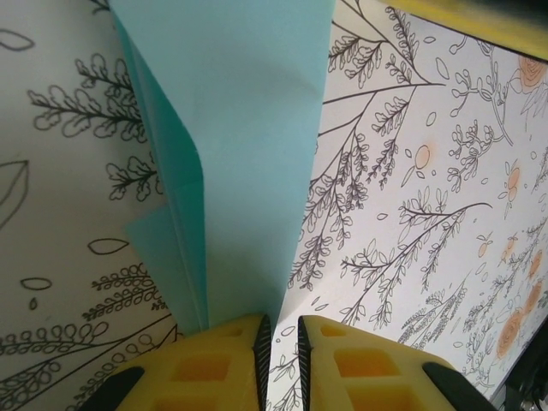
### how far away is the spot at (x=389, y=350) from the spot at (x=444, y=347)
(in centimetres) Format: JSON
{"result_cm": 14.0}

### Is the spot at (x=509, y=219) further away from the camera than the spot at (x=236, y=358)? Format: JSON
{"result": true}

### Need depth of the spot at (x=253, y=98) from the camera. (in centimetres) Format: JSON
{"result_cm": 7.0}

### How distant is the spot at (x=249, y=240) from the spot at (x=253, y=98) (centimetres)? Format: JSON
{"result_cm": 3.2}

### Give me the depth of the spot at (x=249, y=240). (in centimetres) Format: JSON
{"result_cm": 7.9}

### Tell me how far into the scene the spot at (x=453, y=57) sits, measured from the camera. (in centimetres) Format: JSON
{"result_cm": 11.9}

### How far back from the lens is the spot at (x=389, y=350) (centimetres)? Format: JSON
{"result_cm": 6.8}

### Depth of the spot at (x=444, y=347) from the viewer (centimetres)? Format: JSON
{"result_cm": 18.1}

